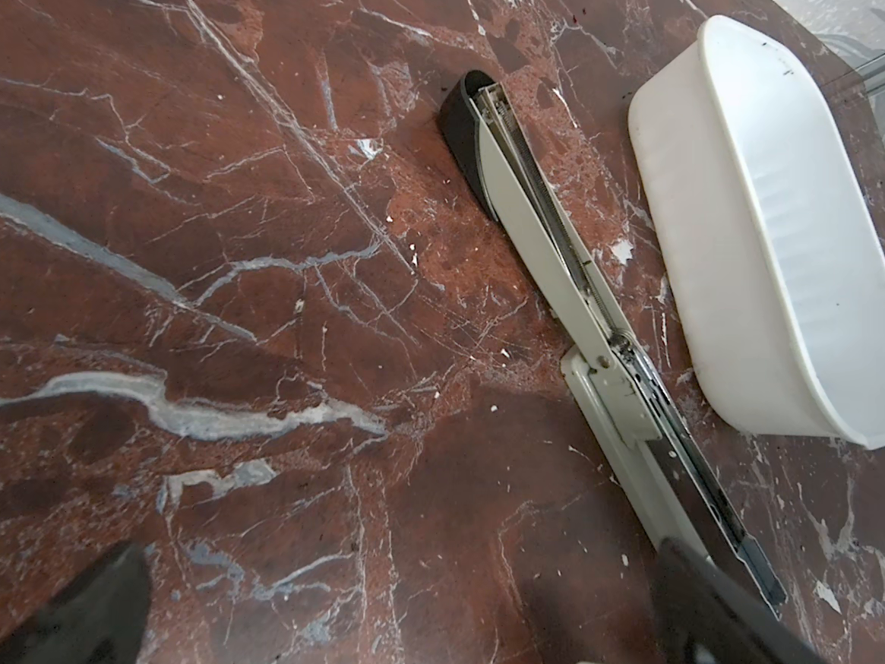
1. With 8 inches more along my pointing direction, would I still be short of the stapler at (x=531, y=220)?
no
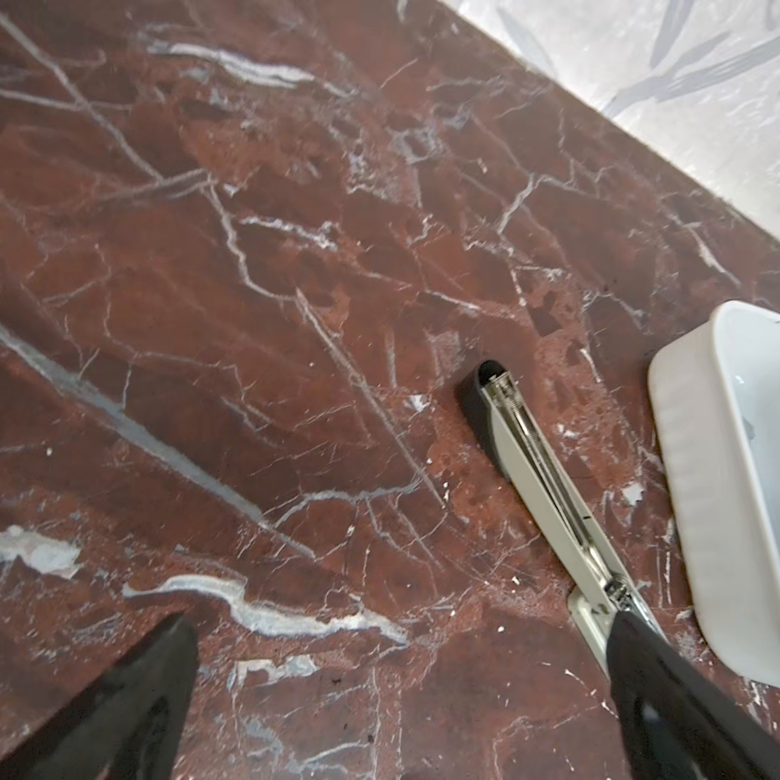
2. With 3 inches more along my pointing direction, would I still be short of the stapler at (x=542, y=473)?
yes
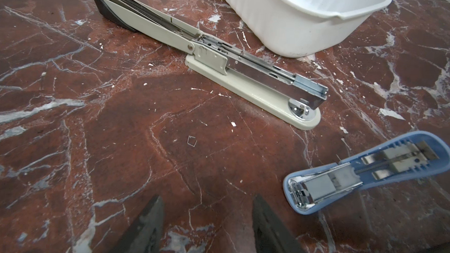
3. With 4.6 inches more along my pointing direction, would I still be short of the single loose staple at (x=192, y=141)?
no
